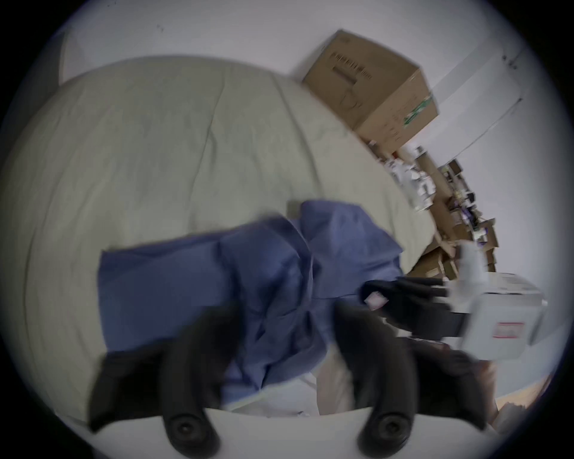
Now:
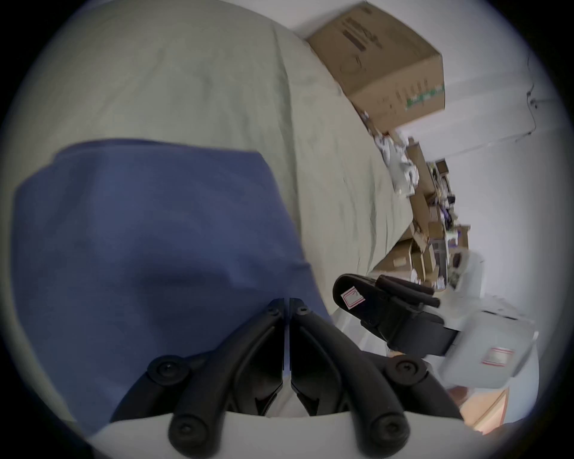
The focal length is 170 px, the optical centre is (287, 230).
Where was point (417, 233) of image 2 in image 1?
[444, 241]
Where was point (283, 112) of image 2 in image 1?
[312, 173]
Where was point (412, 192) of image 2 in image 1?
[429, 204]
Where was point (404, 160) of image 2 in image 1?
[415, 176]
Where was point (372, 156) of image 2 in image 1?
[385, 184]
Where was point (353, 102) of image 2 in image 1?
[359, 135]
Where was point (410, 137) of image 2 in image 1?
[418, 147]
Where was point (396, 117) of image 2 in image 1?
[399, 137]
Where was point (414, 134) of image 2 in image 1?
[420, 143]
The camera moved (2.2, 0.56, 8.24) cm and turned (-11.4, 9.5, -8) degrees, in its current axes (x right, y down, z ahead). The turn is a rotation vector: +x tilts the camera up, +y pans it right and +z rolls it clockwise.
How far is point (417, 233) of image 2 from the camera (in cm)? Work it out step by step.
In image 1: (444, 241)
Lens distortion: too large to triangulate
Depth by eye ≈ 111.7 cm
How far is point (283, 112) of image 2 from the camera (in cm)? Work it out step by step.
In image 1: (312, 173)
Lens distortion: too large to triangulate
Depth by eye ≈ 21.1 cm
